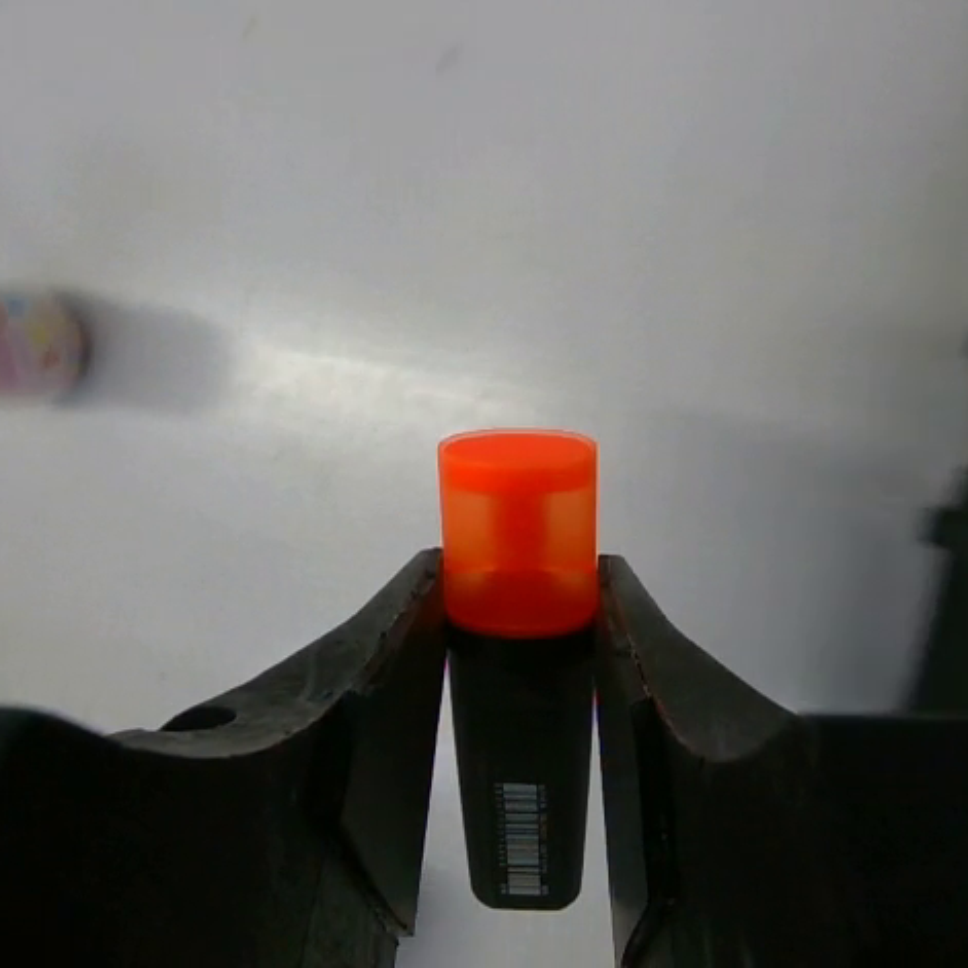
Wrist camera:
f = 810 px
<question>What's the distance from my viewpoint to the orange-capped? [cm] Return JSON.</question>
<answer>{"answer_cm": 13}</answer>
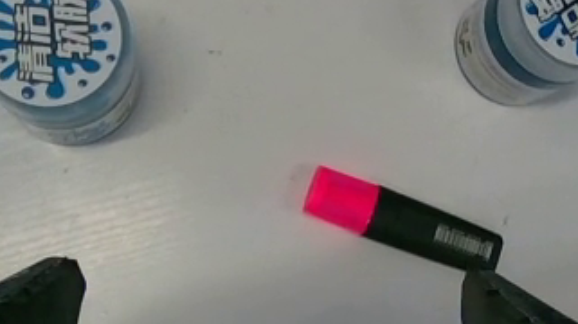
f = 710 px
<question>What's the distance from my viewpoint to the pink highlighter at pixel [353, 204]? [cm] Return JSON.</question>
<answer>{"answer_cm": 35}</answer>
